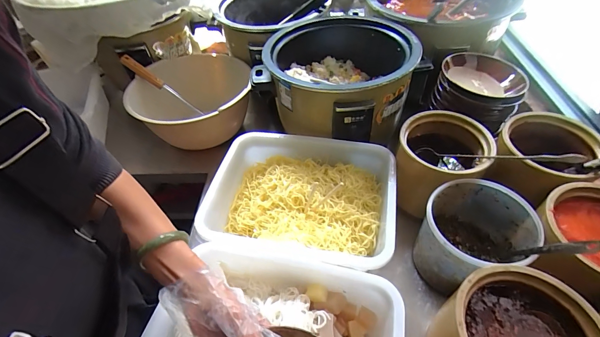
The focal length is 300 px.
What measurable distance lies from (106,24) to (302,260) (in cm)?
68.8

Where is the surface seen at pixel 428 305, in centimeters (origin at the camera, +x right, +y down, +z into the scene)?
(22.1, 23.5, 50.8)

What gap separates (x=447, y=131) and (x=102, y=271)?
605mm

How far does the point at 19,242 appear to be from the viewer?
0.182 m

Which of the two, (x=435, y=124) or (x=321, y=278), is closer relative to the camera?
(x=321, y=278)

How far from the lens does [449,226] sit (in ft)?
1.920

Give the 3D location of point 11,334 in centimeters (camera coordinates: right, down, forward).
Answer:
(-16.7, 9.6, 17.5)

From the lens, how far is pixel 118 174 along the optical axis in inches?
15.66

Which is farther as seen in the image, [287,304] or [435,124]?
[435,124]

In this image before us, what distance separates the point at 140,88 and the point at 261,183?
462 millimetres

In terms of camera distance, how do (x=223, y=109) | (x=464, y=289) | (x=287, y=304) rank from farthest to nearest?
(x=223, y=109) > (x=287, y=304) > (x=464, y=289)

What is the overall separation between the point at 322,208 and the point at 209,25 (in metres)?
0.681

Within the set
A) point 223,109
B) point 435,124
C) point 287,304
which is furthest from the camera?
point 223,109

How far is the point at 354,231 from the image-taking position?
0.542m

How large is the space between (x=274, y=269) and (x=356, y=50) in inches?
22.82

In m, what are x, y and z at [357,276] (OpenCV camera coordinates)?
(0.084, 0.158, 0.431)

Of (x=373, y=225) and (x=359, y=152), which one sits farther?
(x=359, y=152)

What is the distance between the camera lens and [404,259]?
0.578 m

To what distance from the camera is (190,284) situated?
0.344 meters

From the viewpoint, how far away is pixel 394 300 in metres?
0.408

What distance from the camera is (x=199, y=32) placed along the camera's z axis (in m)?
1.001

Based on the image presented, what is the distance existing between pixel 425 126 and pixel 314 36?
1.143ft

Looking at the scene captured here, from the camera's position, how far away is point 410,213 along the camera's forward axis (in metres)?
0.609
